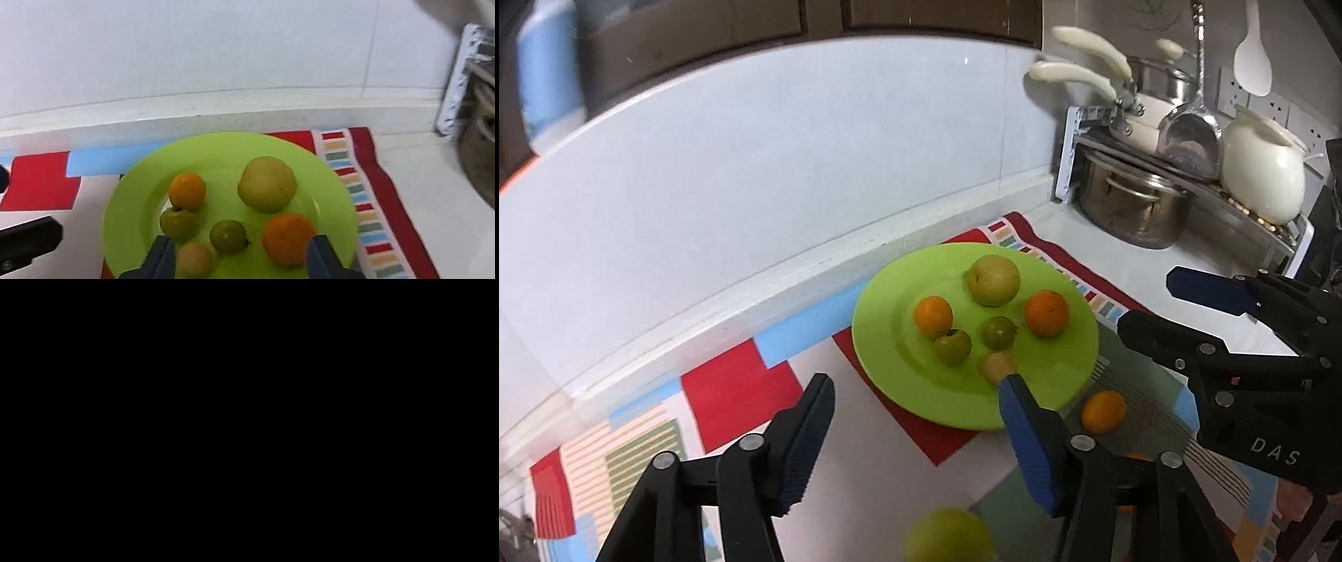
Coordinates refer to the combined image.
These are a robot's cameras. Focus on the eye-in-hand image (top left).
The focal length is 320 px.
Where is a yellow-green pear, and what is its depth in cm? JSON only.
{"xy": [266, 184], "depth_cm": 26.2}
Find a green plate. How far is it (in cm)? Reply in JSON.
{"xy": [132, 208], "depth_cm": 27.3}
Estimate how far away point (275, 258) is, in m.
0.227
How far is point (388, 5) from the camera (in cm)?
30.2
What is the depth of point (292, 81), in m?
0.352
